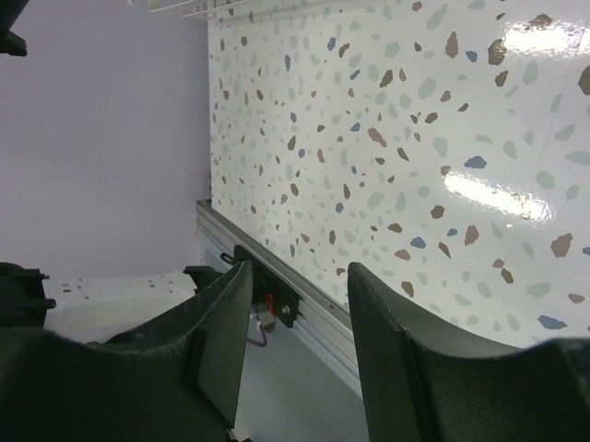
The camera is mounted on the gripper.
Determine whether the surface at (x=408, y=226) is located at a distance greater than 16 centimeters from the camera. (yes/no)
Yes
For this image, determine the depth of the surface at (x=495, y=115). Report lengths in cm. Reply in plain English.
The depth is 29.7 centimeters.
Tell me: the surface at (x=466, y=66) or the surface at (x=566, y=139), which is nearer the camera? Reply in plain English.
Closer: the surface at (x=566, y=139)
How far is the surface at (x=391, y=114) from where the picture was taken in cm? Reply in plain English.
The depth is 37.8 centimeters.
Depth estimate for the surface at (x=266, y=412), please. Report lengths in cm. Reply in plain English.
Maybe 77.3 centimeters.
